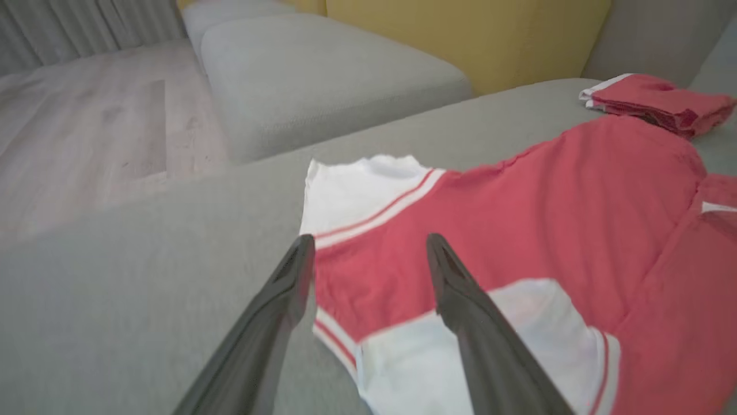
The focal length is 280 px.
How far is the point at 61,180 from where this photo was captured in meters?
0.98

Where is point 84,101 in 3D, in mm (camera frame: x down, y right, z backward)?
(-696, -1667, -1559)

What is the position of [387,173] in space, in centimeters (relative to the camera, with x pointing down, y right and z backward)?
(-4.7, 1.9, -28.8)

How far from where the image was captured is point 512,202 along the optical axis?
24.7 cm

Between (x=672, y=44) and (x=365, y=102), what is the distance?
723 mm

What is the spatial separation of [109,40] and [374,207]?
11.895ft

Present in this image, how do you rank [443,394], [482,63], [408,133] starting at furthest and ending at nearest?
1. [482,63]
2. [408,133]
3. [443,394]

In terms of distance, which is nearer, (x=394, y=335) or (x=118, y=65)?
(x=394, y=335)

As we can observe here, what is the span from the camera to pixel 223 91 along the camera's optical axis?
27.20 inches

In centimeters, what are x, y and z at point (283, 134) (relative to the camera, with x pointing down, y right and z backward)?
(-15.7, -15.5, -51.2)

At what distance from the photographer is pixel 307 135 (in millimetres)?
525

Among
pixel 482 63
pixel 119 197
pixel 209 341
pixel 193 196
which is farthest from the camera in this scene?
pixel 119 197

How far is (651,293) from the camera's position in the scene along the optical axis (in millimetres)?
184

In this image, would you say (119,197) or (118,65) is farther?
(118,65)

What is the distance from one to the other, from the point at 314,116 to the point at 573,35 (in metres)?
0.65

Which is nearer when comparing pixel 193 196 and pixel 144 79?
pixel 193 196

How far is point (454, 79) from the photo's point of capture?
2.136 ft

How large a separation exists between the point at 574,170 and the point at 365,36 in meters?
0.83

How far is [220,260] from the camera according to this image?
0.731 feet

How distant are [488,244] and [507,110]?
0.29 m

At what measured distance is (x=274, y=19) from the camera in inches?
41.97

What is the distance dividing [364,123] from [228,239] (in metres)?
0.40

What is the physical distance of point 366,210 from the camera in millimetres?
251
